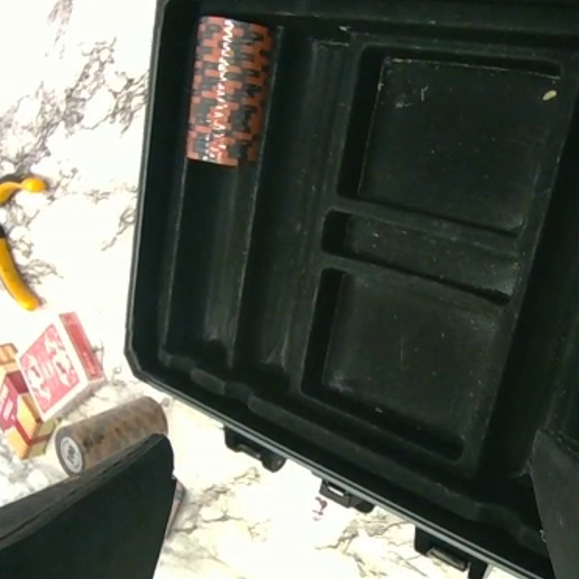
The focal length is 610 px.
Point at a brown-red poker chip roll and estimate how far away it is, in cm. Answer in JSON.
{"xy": [231, 78], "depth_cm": 29.4}
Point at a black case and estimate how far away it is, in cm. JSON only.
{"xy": [522, 214], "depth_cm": 26.3}
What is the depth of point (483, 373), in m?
0.283
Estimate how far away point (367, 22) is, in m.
0.255
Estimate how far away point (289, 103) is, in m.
0.307
